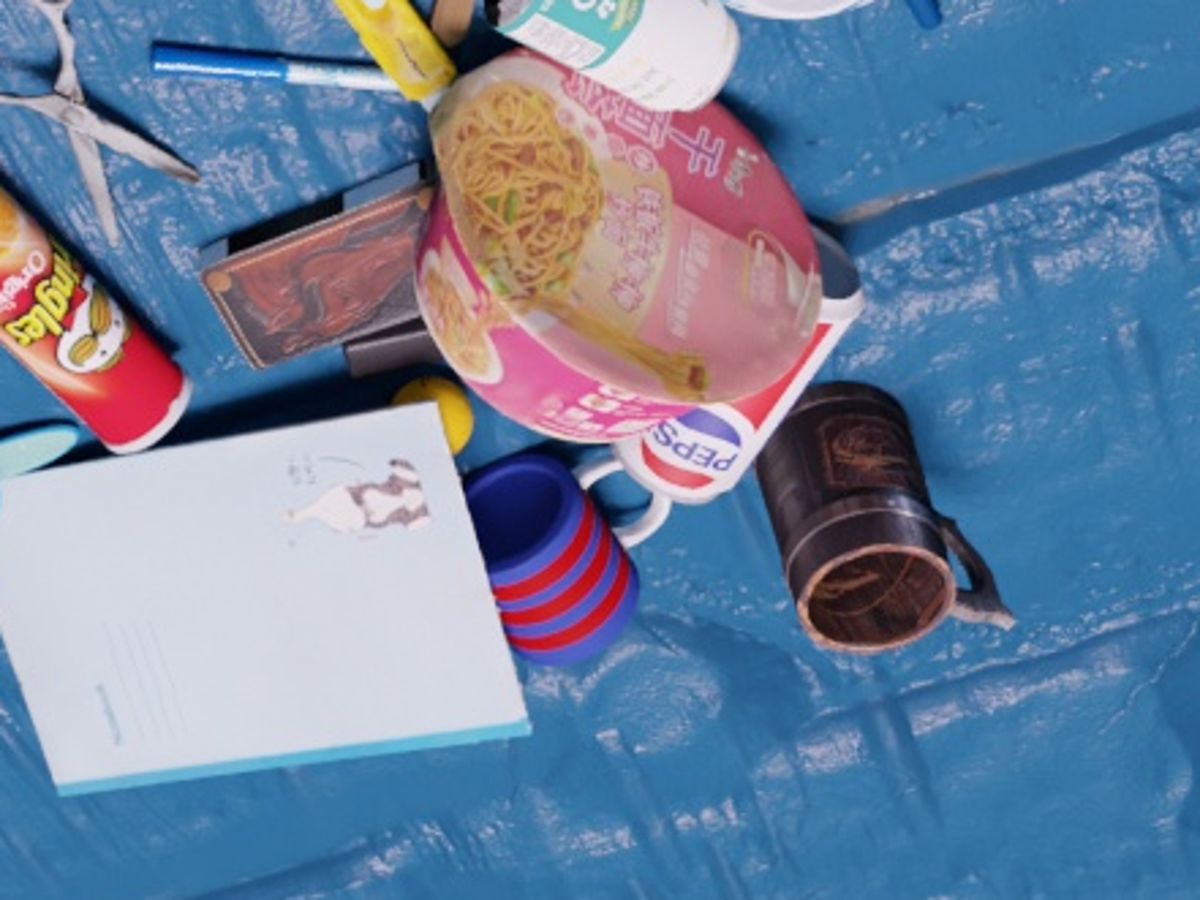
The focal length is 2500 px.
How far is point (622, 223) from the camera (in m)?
1.019
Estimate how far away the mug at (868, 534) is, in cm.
120.1
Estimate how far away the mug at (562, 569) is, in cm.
122.7
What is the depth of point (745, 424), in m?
1.117
